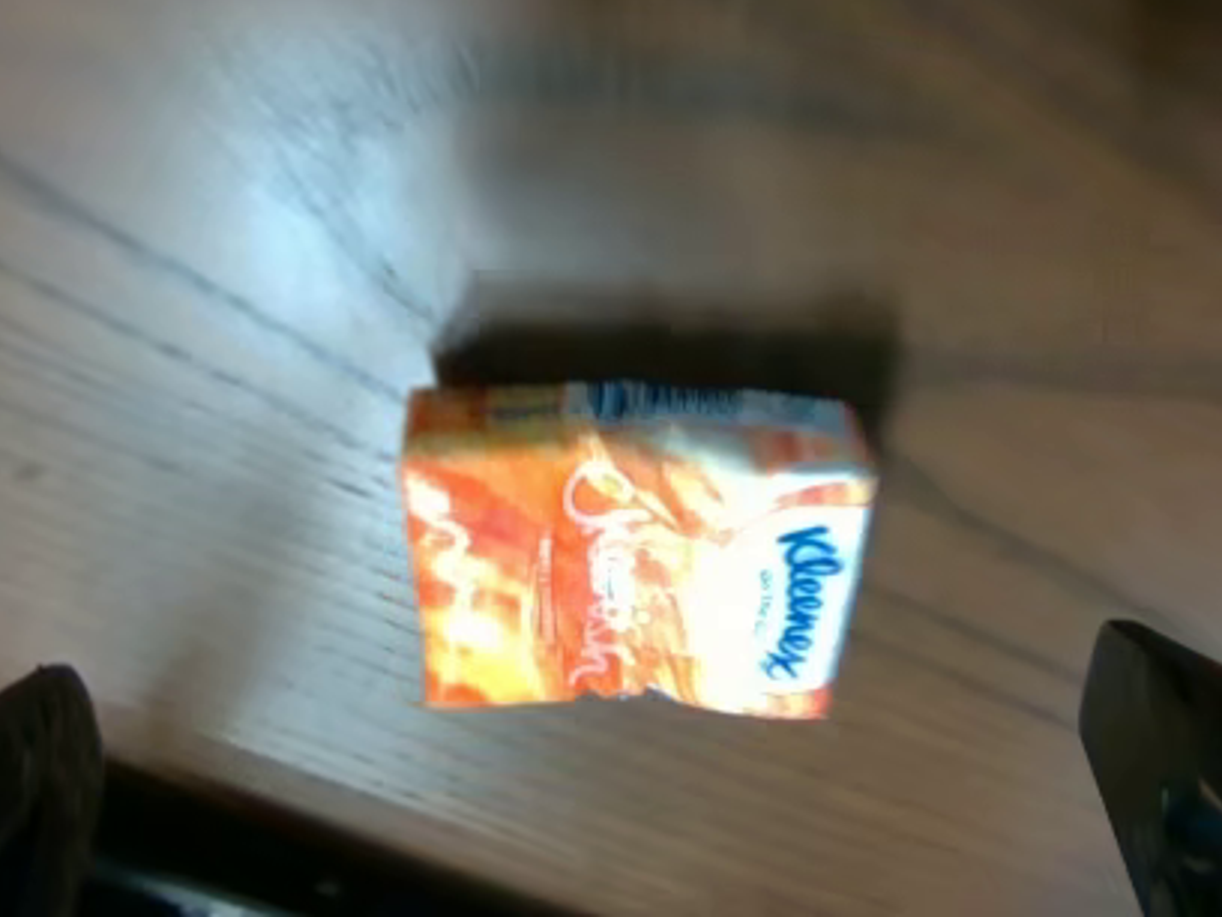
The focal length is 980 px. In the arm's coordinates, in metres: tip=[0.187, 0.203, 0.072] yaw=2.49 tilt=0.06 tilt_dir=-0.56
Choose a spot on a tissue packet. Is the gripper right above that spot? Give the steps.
Tissue packet: at (639, 513)
Spot straight below the gripper: (593, 425)
Error right in the picture ≈ 0.008 m
Error up in the picture ≈ -0.013 m
Picture right, in the arm's axes = (cos(yaw), sin(yaw)) = (cos(2.49), sin(2.49)) = (-0.795, 0.606)
Picture up, in the arm's axes = (-sin(yaw), cos(yaw)) = (-0.606, -0.795)
Move = error right * picture right + error up * picture up = 0.008 * (-0.795, 0.606) + (-0.013) * (-0.606, -0.795) = (0.002, 0.015) m
Target = tip + move = (0.187, 0.203) + (0.002, 0.015) = (0.189, 0.218) m
Distance to move = sqrt(0.002^2 + 0.015^2) = 0.015 m
Lined up (within 0.02 m)? 0.015 < 0.02, so yes
